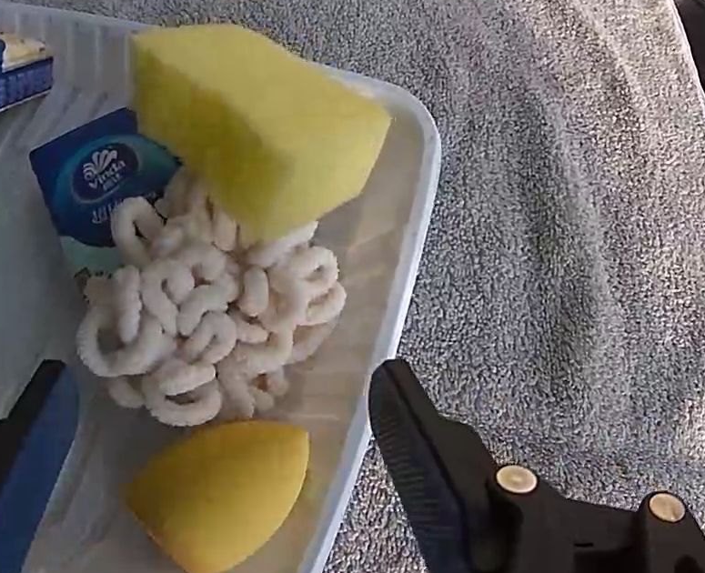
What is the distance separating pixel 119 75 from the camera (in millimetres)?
201

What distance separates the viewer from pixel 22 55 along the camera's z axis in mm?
174

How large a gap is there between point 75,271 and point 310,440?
3.40 inches

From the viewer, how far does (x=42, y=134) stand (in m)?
0.196

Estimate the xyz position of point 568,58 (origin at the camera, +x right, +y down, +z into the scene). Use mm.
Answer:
(116, -110, 255)

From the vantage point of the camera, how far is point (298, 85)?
5.32 inches

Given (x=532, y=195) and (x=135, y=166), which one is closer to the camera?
(x=135, y=166)

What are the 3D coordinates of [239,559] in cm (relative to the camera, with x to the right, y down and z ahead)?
(-2.6, 7.3, 13.3)

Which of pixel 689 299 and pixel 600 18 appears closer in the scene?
pixel 689 299

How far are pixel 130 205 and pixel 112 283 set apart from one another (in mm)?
22

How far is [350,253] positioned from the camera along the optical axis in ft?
0.605

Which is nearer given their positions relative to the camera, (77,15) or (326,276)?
(326,276)

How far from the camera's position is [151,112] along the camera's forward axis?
0.137 m

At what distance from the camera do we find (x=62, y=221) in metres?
0.158

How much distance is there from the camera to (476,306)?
0.200m

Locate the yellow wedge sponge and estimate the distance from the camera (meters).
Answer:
(221, 497), 0.132 meters

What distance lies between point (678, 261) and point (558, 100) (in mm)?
92

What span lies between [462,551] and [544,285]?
5.87 inches
